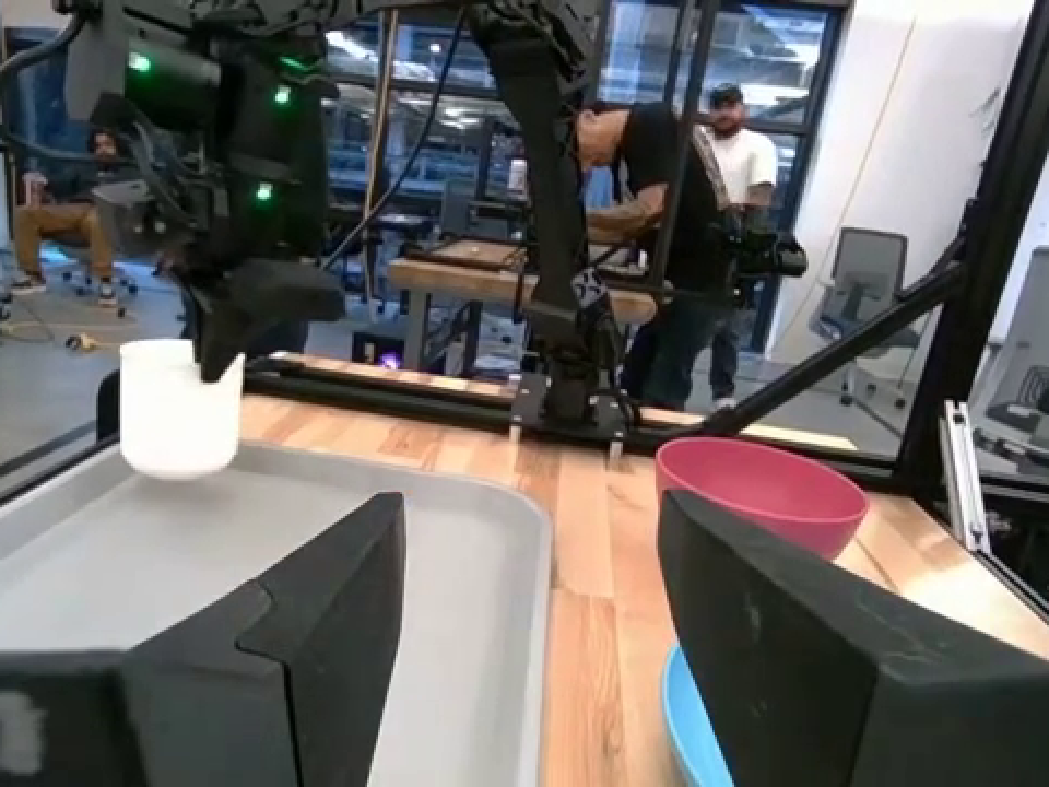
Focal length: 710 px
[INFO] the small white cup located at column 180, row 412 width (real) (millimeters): 82
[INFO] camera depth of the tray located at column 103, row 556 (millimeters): 451
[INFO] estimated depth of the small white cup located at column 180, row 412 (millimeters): 502
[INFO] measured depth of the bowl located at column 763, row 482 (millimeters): 588
